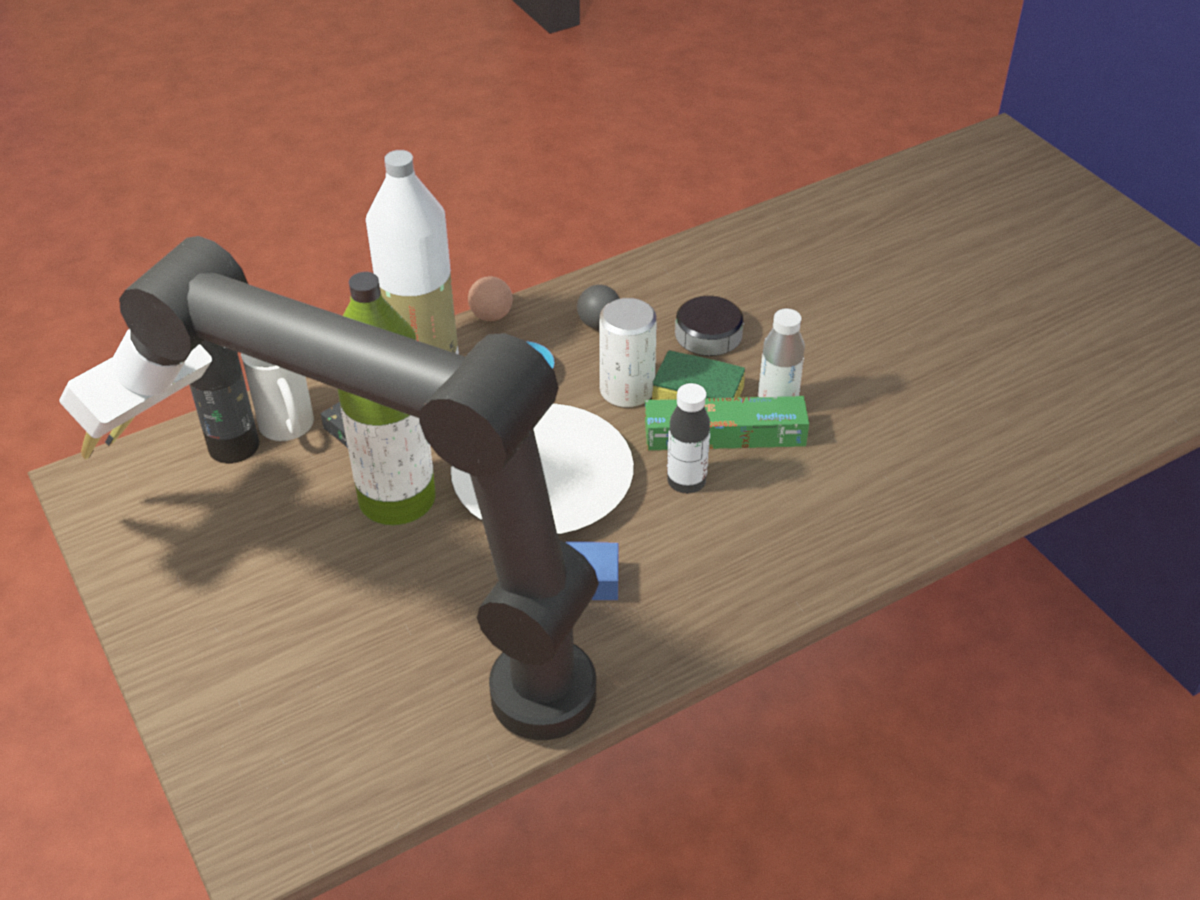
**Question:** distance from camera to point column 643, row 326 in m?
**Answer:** 1.65 metres

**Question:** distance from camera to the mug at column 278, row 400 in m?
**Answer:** 1.64 metres

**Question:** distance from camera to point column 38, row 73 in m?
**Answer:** 3.66 metres

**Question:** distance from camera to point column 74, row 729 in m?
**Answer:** 2.26 metres

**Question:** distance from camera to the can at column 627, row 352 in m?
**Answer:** 1.66 metres

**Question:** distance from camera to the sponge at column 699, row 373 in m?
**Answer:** 1.72 metres

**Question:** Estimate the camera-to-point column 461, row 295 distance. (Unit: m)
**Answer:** 3.02 metres

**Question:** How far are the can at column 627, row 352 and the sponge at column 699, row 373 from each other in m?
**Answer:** 0.11 metres

